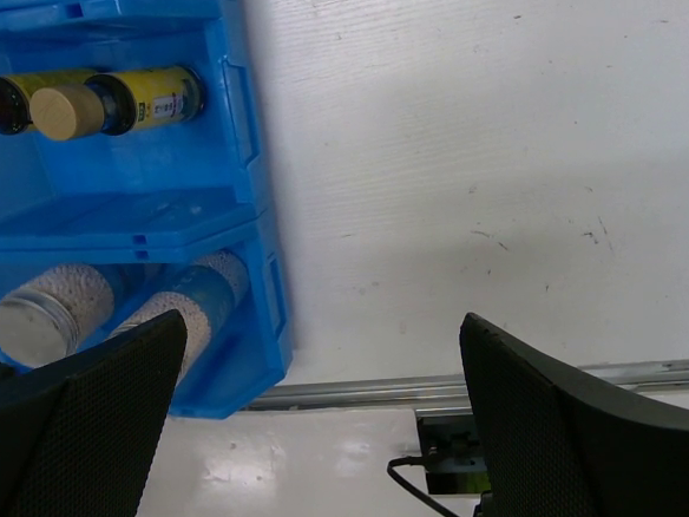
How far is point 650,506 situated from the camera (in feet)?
0.198

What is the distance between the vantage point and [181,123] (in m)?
0.393

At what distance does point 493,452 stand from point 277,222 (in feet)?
1.070

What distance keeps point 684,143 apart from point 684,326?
0.512 feet

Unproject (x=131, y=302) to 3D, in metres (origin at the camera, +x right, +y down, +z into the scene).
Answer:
(-0.178, 0.037, 0.382)

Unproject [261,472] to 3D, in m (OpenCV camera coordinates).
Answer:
(-0.099, 0.255, 0.541)

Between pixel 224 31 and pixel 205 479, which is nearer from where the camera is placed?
pixel 224 31

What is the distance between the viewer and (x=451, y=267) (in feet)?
1.327

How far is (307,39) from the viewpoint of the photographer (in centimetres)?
35.3

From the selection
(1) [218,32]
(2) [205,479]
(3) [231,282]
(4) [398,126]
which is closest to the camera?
(1) [218,32]

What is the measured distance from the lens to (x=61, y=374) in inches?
3.57

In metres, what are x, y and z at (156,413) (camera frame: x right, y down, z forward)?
(-0.052, 0.043, 0.126)

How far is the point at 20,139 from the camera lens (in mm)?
412

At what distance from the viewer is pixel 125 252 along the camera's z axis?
1.051 feet

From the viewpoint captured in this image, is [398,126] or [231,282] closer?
[398,126]

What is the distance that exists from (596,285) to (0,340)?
18.03 inches

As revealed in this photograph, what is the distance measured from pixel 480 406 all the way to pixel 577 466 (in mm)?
52

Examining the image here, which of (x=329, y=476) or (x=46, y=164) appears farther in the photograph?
(x=329, y=476)

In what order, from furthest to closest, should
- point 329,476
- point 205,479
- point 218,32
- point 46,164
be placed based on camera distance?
1. point 205,479
2. point 329,476
3. point 46,164
4. point 218,32

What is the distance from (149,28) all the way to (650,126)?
36.5 centimetres

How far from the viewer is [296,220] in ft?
1.354

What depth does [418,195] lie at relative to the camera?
1.264 ft

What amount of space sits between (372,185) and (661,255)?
9.43 inches
